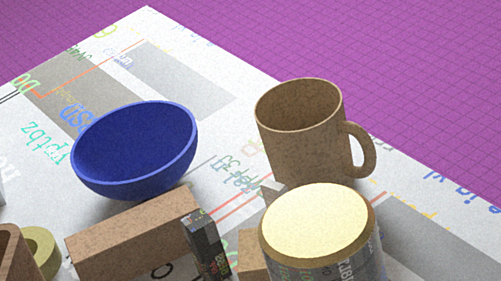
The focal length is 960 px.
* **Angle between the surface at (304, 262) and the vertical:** 45°
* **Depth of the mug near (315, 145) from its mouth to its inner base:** 7.0 centimeters
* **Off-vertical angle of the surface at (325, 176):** 2°
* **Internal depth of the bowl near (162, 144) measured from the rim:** 4.6 centimeters
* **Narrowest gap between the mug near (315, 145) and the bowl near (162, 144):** 6.1 centimeters
